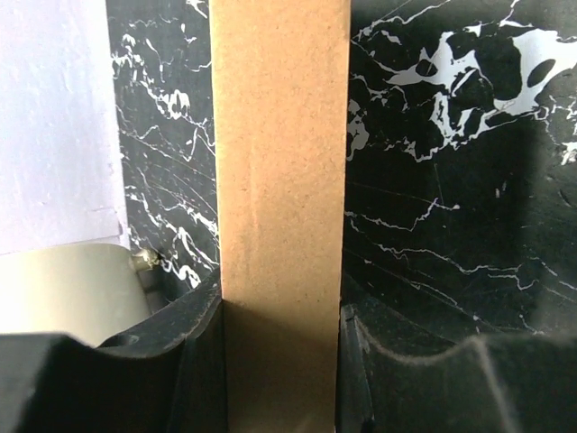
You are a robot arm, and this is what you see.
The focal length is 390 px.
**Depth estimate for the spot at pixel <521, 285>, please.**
about 14.6 centimeters

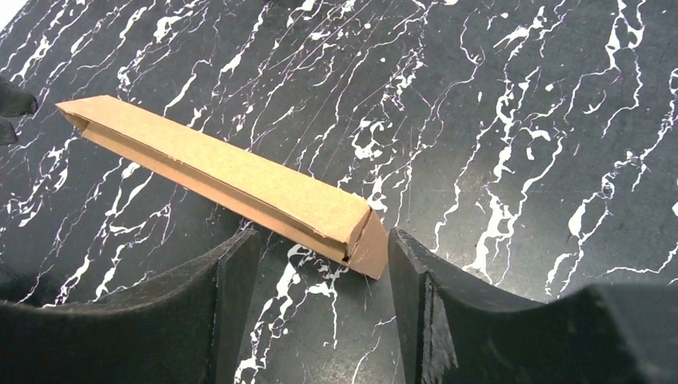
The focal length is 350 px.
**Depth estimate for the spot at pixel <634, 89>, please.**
about 29.1 centimeters

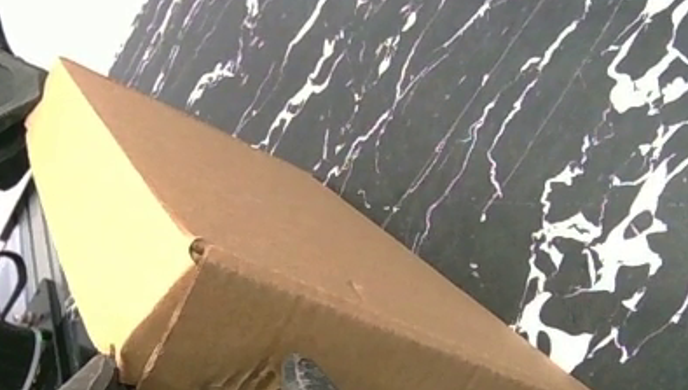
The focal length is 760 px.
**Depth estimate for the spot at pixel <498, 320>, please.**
about 23.6 centimeters

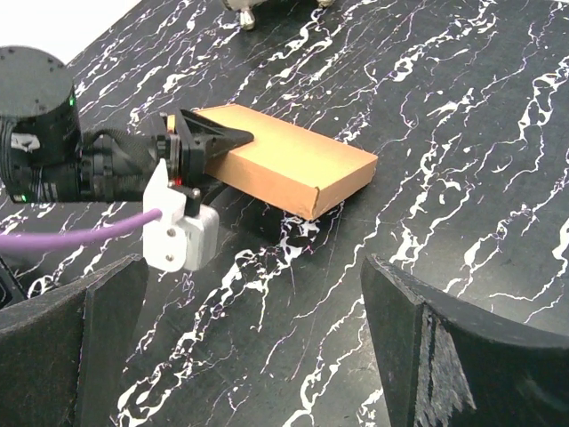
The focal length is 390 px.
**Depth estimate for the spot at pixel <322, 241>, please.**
about 40.8 centimeters

